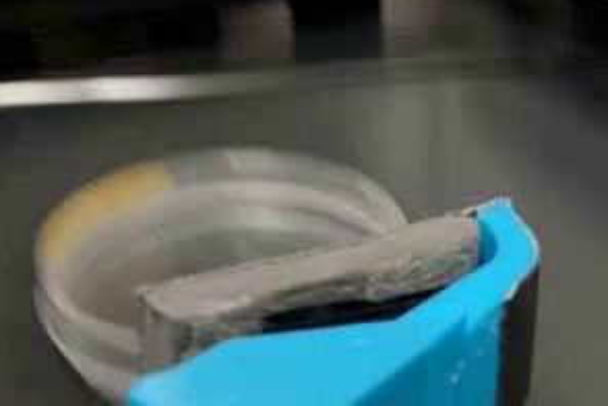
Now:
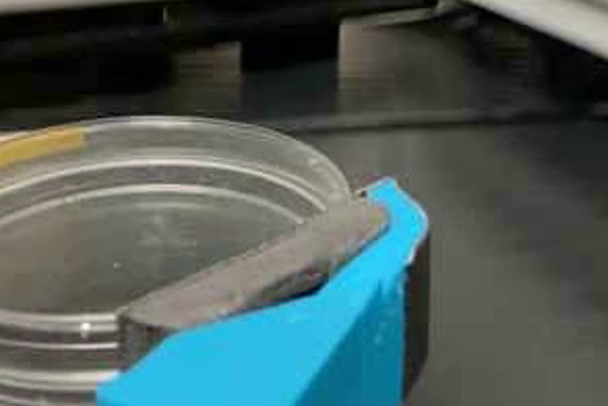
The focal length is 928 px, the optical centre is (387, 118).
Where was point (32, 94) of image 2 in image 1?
[101, 48]
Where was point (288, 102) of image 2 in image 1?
[337, 51]
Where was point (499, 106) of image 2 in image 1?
[535, 52]
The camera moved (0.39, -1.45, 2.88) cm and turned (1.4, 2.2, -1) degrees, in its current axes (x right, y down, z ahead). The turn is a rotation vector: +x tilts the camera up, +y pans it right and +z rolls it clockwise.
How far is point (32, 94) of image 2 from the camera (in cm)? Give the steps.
In image 1: (101, 48)
Lens distortion: small
With the camera's turn undone = (101, 48) rotated by (-1.4, -2.2, 1) degrees = (63, 65)
Disparity in x = 63 - 32 = 31 px
Pixels from centre = 63 - 387 = -324 px
Depth = (focal length * move right - pixels from centre * move ahead) / disparity = (928 * 0.39 - (-324) * 2.88) / 31 = (361.92 - (-933.12)) / 31 = 1295.04 / 31 = 41.8 cm
